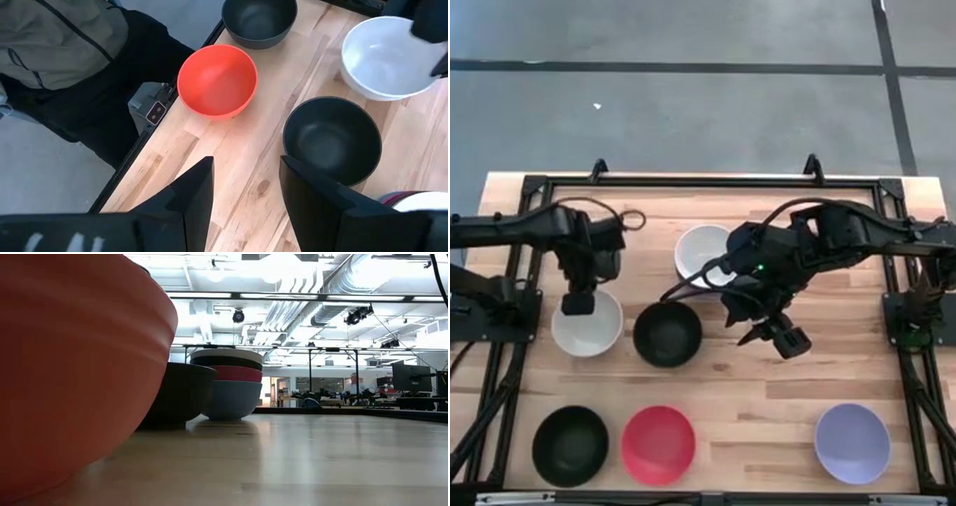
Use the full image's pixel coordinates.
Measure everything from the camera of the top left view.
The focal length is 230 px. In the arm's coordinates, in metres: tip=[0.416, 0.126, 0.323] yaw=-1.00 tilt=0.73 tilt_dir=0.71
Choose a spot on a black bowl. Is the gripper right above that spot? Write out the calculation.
Black bowl: at (332, 139)
Spot straight below the gripper: (254, 199)
Error right in the image ≈ 0.144 m
Error up in the image ≈ 0.101 m
Image right, in the arm's axes = (cos(yaw), sin(yaw)) = (cos(-1.00), sin(-1.00)) = (0.540, -0.841)
Image up, in the arm's axes = (-sin(yaw), cos(yaw)) = (0.841, 0.540)
Move = error right * image right + error up * image up = 0.144 * (0.540, -0.841) + 0.101 * (0.841, 0.540) = (0.163, -0.067) m
New position = tip + move = (0.416, 0.126) + (0.163, -0.067) = (0.579, 0.059) m
Length of the move = sqrt(0.163^2 + (-0.067)^2) = 0.176 m
Lined up (within 0.02 m)? 0.176 >= 0.02, so no
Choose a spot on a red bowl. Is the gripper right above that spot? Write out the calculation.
Red bowl: at (217, 79)
Spot straight below the gripper: (254, 199)
Error right in the image ≈ -0.068 m
Error up in the image ≈ 0.235 m
Image right, in the arm's axes = (cos(yaw), sin(yaw)) = (cos(-1.00), sin(-1.00)) = (0.540, -0.841)
Image up, in the arm's axes = (-sin(yaw), cos(yaw)) = (0.841, 0.540)
Move = error right * image right + error up * image up = -0.068 * (0.540, -0.841) + 0.235 * (0.841, 0.540) = (0.161, 0.184) m
New position = tip + move = (0.416, 0.126) + (0.161, 0.184) = (0.577, 0.310) m
Length of the move = sqrt(0.161^2 + 0.184^2) = 0.244 m
Lined up (within 0.02 m)? 0.244 >= 0.02, so no
